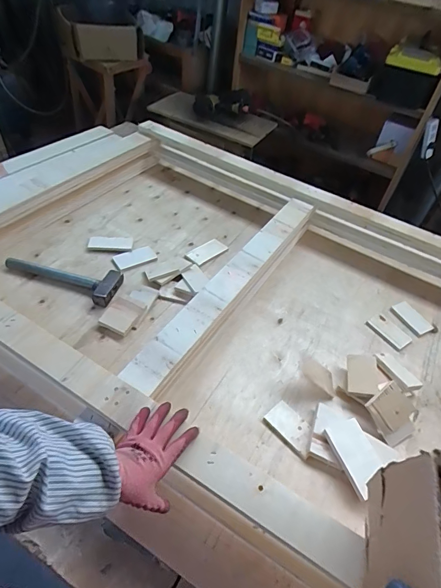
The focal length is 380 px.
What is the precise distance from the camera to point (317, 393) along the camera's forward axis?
31.41 inches

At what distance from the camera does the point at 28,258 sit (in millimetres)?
1132

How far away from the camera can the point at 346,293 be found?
106.6 cm

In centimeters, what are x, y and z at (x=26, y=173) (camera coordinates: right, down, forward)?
(-68.3, -42.6, 132.3)

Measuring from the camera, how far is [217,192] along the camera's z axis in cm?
146.6

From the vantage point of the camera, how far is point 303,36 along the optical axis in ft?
7.421

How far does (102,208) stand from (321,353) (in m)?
0.914

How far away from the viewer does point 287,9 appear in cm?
203.4

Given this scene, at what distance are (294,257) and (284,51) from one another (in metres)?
1.705

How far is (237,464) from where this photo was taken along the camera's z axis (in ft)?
1.808

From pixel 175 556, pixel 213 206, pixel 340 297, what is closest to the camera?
pixel 175 556

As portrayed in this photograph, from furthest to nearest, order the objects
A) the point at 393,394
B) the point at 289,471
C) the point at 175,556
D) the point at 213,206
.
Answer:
the point at 213,206, the point at 393,394, the point at 289,471, the point at 175,556

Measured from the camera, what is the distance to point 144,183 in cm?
150.7

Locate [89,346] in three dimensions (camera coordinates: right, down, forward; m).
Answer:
(-0.301, 0.121, 0.865)

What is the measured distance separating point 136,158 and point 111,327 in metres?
0.889

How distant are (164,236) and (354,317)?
637 mm

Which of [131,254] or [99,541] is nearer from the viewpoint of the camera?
[99,541]

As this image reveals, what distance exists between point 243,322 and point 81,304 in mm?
420

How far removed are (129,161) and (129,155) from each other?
2.0 centimetres

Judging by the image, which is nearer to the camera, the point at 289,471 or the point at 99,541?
the point at 99,541

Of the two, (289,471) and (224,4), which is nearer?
(289,471)

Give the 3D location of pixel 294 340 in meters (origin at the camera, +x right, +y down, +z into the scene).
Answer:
(0.179, 0.113, 0.914)

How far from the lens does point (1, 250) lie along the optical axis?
1.132 m
